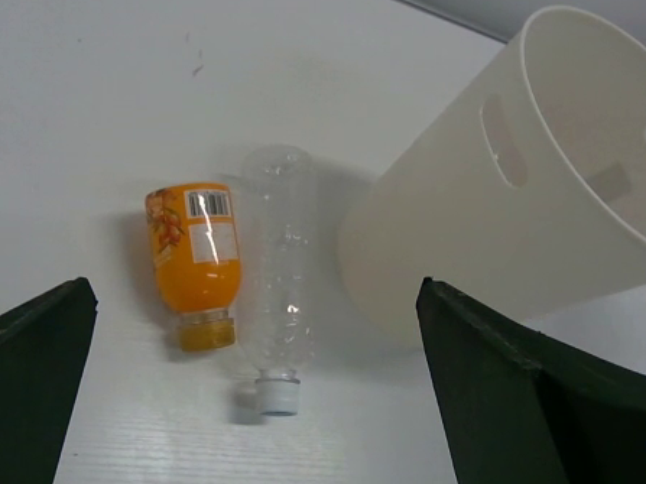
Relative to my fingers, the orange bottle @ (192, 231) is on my left.
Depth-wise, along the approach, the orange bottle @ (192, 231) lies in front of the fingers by 0.161 metres.
